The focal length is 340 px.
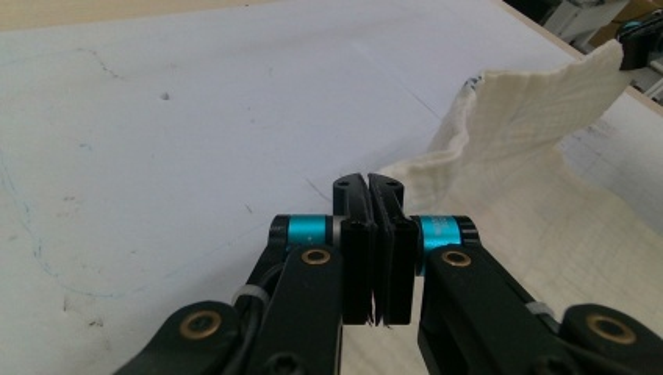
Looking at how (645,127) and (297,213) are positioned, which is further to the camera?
(645,127)

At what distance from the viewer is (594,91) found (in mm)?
227

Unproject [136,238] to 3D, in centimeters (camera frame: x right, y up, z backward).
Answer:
(-9.5, -2.5, -16.5)

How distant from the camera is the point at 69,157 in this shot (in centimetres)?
18.0

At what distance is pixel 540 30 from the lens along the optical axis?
1.661 feet

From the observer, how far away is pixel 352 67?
11.98 inches

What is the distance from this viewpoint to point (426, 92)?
0.313 m

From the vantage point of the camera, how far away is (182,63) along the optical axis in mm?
248

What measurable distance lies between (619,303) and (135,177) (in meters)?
0.311

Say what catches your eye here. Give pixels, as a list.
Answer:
- cloth [533, 157]

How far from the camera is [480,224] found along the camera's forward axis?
232mm

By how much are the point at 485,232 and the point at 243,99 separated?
0.192 metres

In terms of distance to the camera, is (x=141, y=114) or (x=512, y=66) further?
(x=512, y=66)

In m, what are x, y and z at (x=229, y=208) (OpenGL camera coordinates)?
(-0.057, -0.012, -0.188)

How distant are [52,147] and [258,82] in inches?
5.33

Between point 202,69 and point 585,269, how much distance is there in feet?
1.008

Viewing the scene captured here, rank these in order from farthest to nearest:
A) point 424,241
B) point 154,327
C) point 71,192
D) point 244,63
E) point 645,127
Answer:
point 645,127
point 244,63
point 71,192
point 154,327
point 424,241

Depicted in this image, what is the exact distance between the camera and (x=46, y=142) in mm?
181
